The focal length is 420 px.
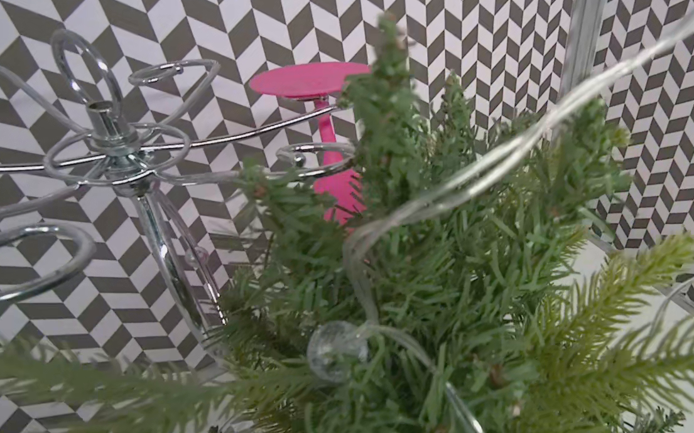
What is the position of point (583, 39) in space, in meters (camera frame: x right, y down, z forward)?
(0.332, -0.234, 0.543)

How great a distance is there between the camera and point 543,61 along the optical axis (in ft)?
1.851

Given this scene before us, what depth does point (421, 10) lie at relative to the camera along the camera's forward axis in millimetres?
453

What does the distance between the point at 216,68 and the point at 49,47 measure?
105mm

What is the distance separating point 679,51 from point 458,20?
0.918 feet

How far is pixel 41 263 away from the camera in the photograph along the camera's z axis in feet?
1.409

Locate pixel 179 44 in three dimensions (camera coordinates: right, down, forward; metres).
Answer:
(-0.127, -0.129, 0.394)

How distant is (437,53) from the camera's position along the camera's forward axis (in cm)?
48.6

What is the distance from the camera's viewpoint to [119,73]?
1.278 ft

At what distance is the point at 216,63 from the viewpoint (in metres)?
0.404

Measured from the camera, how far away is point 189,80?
407 mm

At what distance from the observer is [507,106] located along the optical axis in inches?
22.82

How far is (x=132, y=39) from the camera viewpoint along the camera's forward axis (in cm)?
38.1

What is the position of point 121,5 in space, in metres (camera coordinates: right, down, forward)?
(-0.156, -0.143, 0.368)
